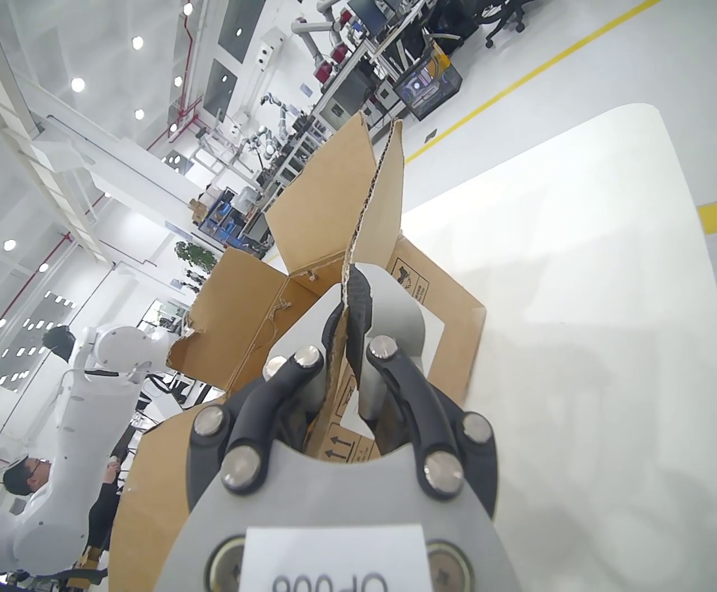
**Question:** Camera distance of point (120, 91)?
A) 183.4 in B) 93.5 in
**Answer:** A

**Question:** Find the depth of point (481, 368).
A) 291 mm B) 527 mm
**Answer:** A

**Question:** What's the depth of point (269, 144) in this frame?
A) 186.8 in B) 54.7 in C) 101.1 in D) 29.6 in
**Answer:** A

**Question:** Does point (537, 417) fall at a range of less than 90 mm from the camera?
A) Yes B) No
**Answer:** B

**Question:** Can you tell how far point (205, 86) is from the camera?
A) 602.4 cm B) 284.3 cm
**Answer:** A

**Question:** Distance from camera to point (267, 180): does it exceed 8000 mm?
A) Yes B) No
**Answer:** B

